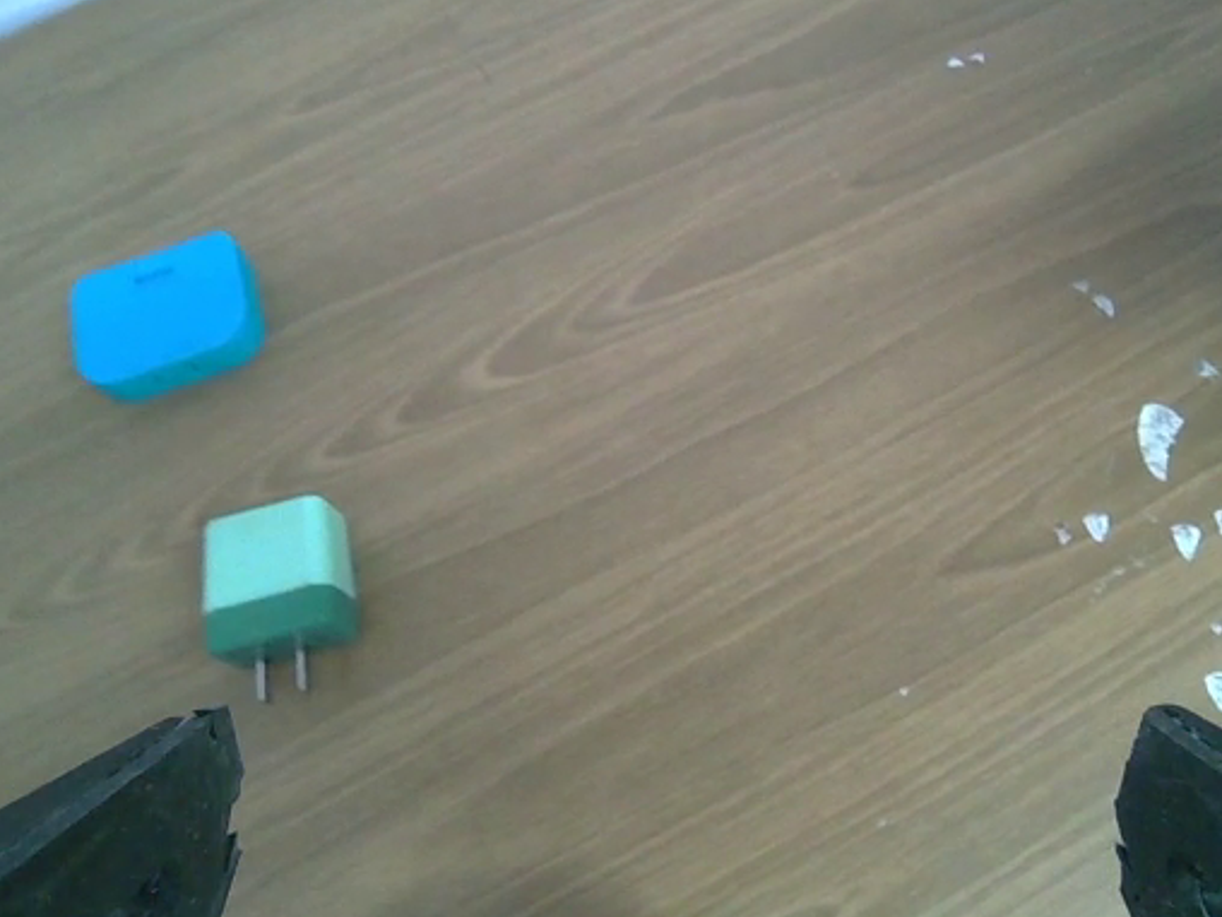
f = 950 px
If a marble started at the green-and-mint two-pin plug and rolled straight toward the left edge of the photo, would it cross the photo's centre line? Answer in JSON.
=> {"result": "no"}
Which side of the green-and-mint two-pin plug would you tap to send it away from the middle of the picture, right or left? Answer in JSON.
=> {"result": "right"}
